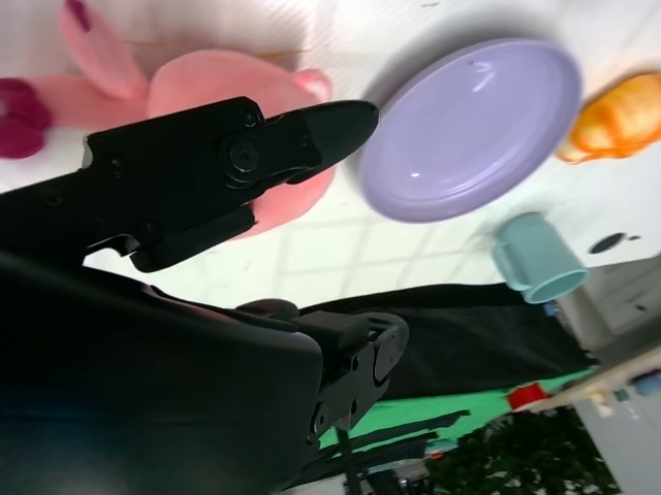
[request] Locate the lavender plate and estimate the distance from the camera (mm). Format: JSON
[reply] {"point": [475, 128], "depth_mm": 357}
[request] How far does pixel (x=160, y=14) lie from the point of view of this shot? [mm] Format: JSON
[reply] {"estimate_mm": 230}
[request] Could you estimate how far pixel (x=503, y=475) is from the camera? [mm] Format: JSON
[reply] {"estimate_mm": 4327}
